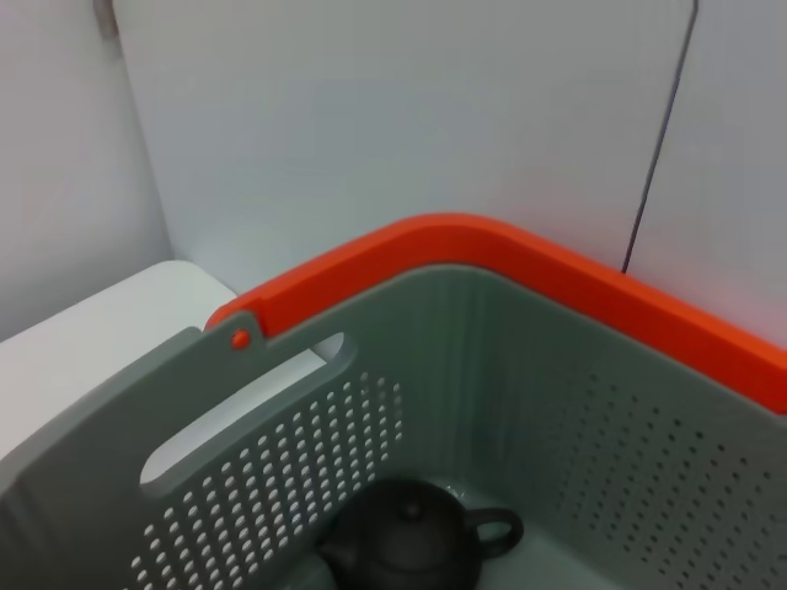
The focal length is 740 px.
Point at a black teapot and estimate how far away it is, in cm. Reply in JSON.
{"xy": [402, 535], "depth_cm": 37.4}
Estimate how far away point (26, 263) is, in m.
0.592
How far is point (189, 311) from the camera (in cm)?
58.7
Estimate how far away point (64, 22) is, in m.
0.508
